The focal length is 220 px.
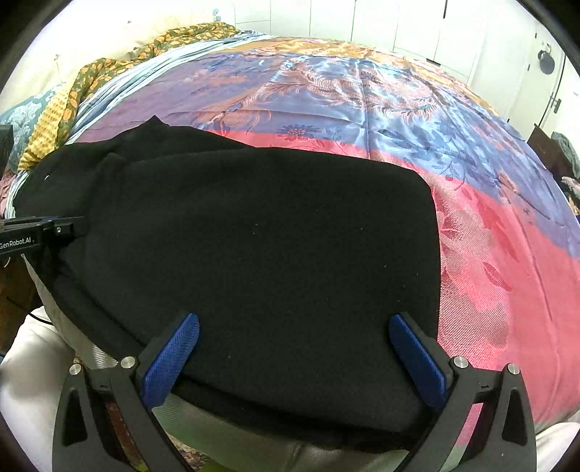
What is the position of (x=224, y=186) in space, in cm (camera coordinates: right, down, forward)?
(-4.6, -4.2, 13.9)

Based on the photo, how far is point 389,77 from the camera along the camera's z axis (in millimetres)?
402

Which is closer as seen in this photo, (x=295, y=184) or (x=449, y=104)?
(x=295, y=184)

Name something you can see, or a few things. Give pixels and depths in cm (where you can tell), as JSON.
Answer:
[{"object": "crumpled green-orange cloth", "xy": [108, 73]}, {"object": "shiny floral cover", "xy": [362, 108], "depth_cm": 27.8}]

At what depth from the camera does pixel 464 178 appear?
197mm

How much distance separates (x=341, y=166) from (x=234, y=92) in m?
0.325

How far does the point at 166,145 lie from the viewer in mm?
191

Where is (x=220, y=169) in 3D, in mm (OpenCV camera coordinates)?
(-52, -56, 144)

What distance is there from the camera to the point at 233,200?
134mm

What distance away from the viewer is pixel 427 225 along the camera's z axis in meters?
0.120

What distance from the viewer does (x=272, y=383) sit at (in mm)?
83

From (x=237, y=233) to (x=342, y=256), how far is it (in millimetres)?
60

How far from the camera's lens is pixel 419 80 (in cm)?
44.4

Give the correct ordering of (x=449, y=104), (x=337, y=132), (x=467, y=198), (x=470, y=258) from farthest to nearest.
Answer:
(x=449, y=104), (x=337, y=132), (x=467, y=198), (x=470, y=258)

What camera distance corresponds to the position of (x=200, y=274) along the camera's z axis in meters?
0.114

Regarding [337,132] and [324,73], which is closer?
[337,132]

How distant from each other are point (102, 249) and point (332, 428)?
191mm

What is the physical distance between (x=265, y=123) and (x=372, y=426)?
29.7 cm
